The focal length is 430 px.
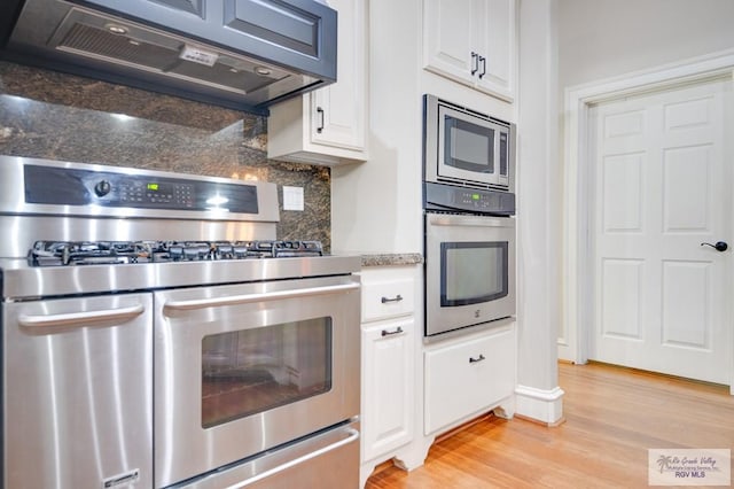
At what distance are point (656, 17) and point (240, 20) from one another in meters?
3.11

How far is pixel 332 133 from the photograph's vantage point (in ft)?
6.02

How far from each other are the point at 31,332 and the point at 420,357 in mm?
1363

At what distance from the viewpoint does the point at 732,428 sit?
223 centimetres

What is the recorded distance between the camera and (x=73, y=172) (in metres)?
1.40

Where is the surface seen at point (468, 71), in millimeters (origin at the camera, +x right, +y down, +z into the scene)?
(492, -836, 2102)

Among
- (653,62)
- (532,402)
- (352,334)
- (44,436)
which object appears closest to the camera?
(44,436)

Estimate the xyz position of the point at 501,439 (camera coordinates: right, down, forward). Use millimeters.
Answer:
(660, 953, 2127)

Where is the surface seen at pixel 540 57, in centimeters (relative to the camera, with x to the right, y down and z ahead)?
(93, -100, 233)

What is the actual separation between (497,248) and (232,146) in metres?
1.39

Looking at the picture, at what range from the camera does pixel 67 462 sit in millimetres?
936

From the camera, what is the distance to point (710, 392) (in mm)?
2795

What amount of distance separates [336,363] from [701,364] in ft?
9.26

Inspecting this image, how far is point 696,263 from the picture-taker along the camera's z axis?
2.96 meters

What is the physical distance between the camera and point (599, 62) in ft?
10.9

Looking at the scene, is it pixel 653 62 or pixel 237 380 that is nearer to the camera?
pixel 237 380

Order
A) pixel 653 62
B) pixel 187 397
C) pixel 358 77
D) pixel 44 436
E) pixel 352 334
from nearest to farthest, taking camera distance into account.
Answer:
pixel 44 436 < pixel 187 397 < pixel 352 334 < pixel 358 77 < pixel 653 62

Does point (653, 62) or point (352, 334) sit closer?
point (352, 334)

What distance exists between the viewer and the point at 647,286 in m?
3.17

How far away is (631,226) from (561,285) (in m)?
0.66

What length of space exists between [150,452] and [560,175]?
11.0 ft

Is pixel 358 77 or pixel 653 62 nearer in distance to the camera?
pixel 358 77

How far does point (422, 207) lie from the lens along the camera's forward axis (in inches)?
74.7
